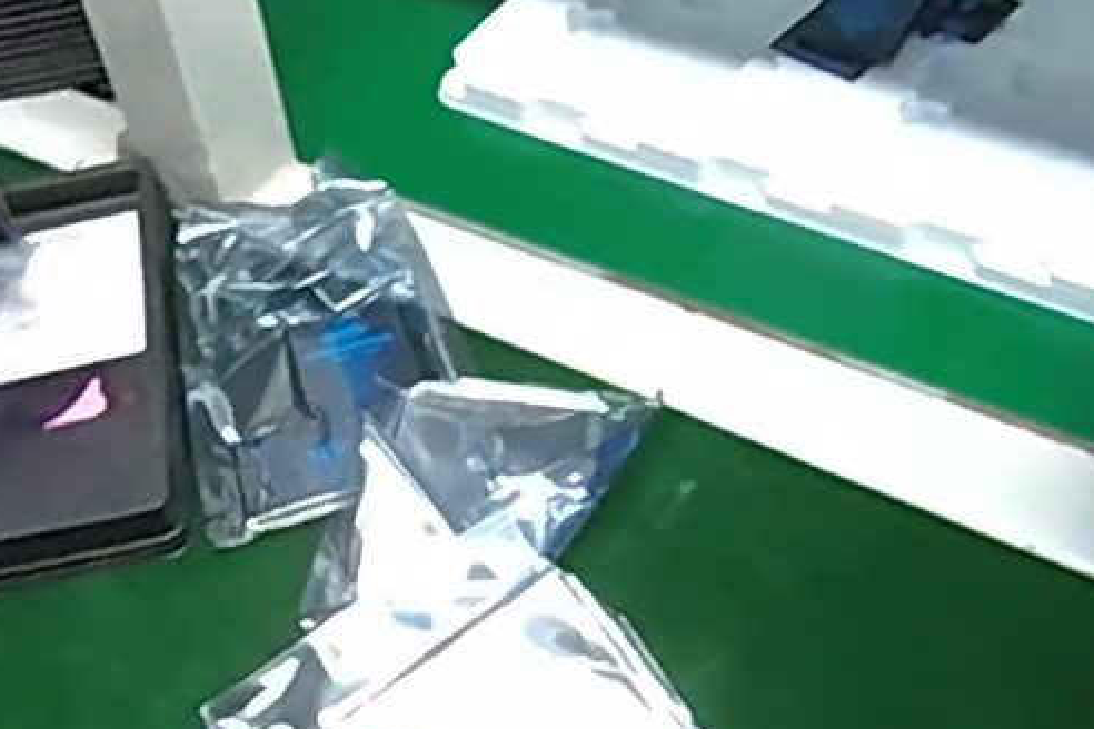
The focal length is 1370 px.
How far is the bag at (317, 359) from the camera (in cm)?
43.3
